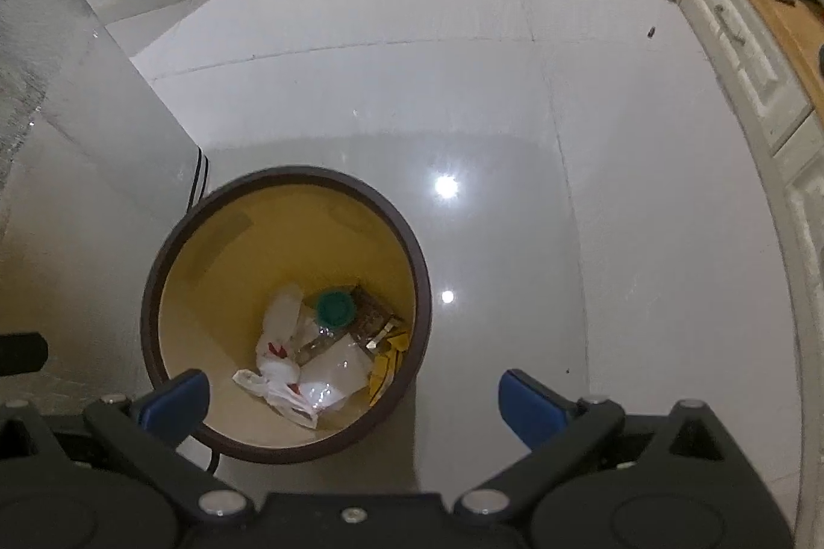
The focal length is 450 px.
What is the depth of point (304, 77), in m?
0.773
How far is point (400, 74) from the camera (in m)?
0.737
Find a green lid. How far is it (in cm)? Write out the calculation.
Position in the image: (337, 307)
Endpoints: (329, 290), (342, 329)
Size in pixels = sqrt((342 - 329)^2 + (329 - 290)^2) = 41 px
True size ≈ 5.3 cm
Distance from the camera = focal length * true size / size in pixels = 450 * 5.3 / 41 = 58.2 cm
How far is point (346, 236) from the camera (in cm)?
46.9
